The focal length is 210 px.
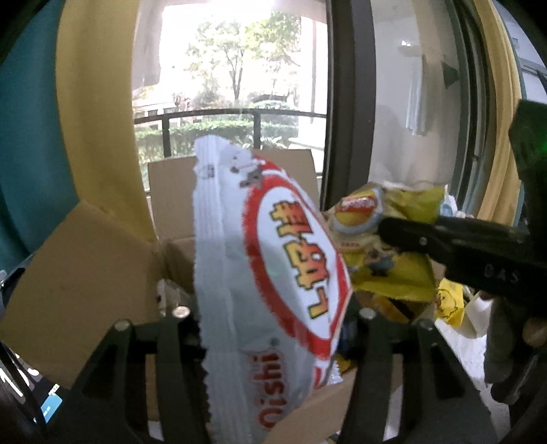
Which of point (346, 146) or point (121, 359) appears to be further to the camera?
point (346, 146)

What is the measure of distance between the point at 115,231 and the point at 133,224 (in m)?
0.030

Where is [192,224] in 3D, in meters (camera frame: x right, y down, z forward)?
(-0.111, 0.006, 0.278)

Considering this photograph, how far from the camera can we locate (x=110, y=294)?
126 millimetres

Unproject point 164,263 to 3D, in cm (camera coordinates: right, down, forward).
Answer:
(-14.8, 6.0, 25.9)

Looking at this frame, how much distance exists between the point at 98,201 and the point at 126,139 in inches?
3.24

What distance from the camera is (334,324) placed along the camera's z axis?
2.78 inches

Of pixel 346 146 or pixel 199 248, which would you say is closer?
pixel 199 248

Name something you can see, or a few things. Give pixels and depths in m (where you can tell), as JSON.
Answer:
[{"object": "phone screen", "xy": [51, 407]}, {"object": "yellow bag", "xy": [386, 253], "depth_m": 0.138}]

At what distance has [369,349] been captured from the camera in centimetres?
5.7

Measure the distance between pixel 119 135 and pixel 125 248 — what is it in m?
0.122

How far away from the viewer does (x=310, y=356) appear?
59 millimetres

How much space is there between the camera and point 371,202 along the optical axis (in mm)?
153

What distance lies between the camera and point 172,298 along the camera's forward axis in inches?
7.94

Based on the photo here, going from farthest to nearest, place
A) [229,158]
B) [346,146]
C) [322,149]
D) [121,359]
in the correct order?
[322,149] → [346,146] → [229,158] → [121,359]

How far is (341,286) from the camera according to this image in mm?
81

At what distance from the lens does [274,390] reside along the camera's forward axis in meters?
0.052

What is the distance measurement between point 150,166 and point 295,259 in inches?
10.52
